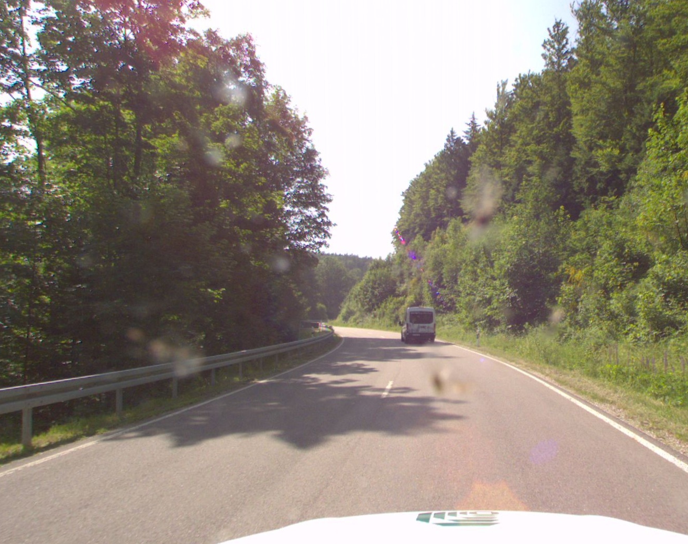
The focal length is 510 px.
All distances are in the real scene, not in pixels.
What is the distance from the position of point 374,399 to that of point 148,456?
460 centimetres

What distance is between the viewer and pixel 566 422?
22.6ft

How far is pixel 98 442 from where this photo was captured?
7.50 meters

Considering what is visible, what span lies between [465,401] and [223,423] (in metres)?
4.23

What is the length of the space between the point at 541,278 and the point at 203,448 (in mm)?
27460

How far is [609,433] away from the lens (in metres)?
6.01

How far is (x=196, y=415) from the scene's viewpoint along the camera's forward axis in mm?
9338

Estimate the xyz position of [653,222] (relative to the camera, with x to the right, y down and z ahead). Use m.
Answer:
(12.96, -2.14, 19.39)

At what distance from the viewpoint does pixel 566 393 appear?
31.6 ft

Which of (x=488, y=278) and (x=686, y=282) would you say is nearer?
(x=686, y=282)

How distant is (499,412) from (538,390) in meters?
2.89

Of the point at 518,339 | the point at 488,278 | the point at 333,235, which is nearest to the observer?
the point at 518,339

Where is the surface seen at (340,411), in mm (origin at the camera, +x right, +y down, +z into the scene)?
(-10, 2363, 8733)

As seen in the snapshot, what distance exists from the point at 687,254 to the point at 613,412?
43.7 feet

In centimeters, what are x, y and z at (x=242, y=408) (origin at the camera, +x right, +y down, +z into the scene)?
(-180, 252, 987)

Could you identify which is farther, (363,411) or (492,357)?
(492,357)

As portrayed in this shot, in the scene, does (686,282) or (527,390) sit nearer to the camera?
(527,390)

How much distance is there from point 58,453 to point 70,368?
8.99 metres

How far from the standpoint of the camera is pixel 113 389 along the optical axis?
375 inches

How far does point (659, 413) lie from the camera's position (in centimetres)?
686

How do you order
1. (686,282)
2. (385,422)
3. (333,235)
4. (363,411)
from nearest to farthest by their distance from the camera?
(385,422) → (363,411) → (686,282) → (333,235)

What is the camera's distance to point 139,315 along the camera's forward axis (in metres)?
15.7

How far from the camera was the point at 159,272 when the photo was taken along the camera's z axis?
15171mm
